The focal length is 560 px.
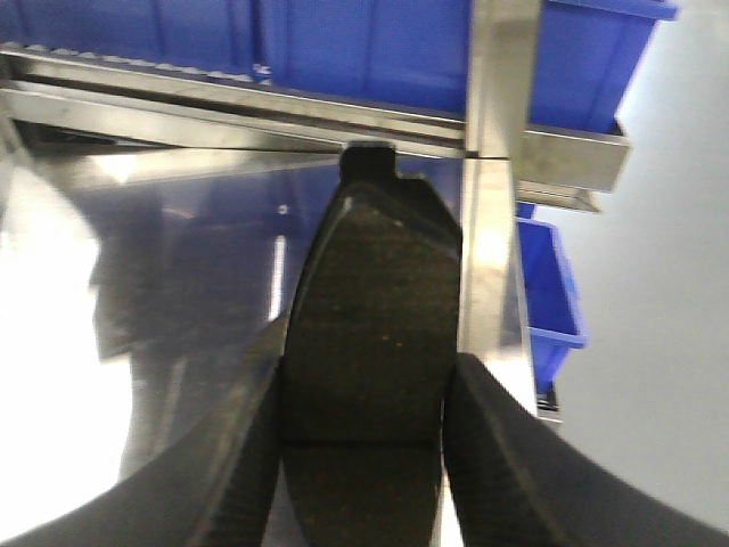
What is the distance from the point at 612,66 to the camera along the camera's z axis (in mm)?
670

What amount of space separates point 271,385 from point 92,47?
83.0 centimetres

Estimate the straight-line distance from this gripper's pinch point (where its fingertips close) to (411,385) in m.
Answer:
0.018

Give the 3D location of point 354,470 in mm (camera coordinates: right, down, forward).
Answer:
(-3, 51, 135)

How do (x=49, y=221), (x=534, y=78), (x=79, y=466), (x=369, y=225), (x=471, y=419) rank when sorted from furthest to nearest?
(x=534, y=78), (x=49, y=221), (x=79, y=466), (x=369, y=225), (x=471, y=419)

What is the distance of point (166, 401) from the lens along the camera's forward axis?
0.395m

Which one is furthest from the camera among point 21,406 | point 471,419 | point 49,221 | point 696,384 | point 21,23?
point 696,384

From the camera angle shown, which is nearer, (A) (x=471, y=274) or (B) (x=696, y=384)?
(A) (x=471, y=274)

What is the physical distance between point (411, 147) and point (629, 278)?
1351 mm

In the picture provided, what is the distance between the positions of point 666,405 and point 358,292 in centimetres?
152.6

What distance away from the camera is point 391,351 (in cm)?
13.6

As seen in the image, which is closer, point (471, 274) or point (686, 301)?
point (471, 274)

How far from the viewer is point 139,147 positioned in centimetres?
70.1

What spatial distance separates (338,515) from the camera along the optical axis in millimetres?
153

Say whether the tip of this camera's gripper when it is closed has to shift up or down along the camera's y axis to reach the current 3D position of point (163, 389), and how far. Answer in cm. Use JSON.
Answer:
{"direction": "down", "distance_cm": 6.6}

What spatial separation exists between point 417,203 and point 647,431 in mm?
1468

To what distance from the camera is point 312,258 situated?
12.0cm

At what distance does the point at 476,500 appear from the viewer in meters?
0.095

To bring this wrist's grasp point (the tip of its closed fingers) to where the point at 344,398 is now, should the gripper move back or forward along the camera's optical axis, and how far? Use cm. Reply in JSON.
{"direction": "forward", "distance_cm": 1.9}

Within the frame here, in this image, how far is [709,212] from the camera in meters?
2.057

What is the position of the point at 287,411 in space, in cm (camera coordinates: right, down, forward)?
(-2.2, 4.3, 15.5)

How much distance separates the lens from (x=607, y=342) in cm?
158.3

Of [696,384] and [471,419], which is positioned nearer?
[471,419]

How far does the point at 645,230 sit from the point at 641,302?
38.3 centimetres

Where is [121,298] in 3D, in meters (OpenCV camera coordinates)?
(-0.208, 0.038, 0.483)

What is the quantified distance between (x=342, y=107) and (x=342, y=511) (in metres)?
0.598

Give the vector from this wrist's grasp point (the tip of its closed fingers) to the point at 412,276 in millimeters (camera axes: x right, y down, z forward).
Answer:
(10, -25, 2)
